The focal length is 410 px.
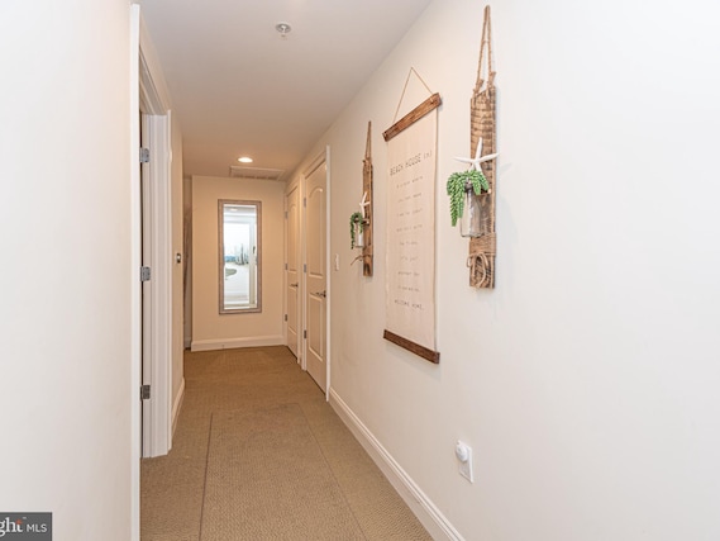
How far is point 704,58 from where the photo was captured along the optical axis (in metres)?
0.81

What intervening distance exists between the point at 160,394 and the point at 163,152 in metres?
1.50

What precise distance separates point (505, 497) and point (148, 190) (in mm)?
2454

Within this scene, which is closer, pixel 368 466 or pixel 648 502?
pixel 648 502

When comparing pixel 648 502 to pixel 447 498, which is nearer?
pixel 648 502

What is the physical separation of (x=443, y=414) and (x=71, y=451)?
129 centimetres

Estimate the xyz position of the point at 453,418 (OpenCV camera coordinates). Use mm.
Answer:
(383, 604, 1664)

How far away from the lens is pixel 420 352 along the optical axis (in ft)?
6.19

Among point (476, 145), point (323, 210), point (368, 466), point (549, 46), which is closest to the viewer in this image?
point (549, 46)

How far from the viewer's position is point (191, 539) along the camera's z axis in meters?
1.79

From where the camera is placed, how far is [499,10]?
4.53ft

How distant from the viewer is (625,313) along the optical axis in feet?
3.15

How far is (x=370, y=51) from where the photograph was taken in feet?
7.32

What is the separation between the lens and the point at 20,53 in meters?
0.78

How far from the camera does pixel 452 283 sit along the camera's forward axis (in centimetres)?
167

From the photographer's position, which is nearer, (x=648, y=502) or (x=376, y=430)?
(x=648, y=502)

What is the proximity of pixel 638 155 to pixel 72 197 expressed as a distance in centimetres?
136

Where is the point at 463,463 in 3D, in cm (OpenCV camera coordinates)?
(40, 75, 158)

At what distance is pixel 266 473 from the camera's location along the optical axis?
7.68ft

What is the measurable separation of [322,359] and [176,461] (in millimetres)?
1559

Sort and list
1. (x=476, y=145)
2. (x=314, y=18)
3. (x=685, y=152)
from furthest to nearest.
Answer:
1. (x=314, y=18)
2. (x=476, y=145)
3. (x=685, y=152)

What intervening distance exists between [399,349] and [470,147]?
1110 mm

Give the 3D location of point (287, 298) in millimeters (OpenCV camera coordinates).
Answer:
(-980, 380, 5615)
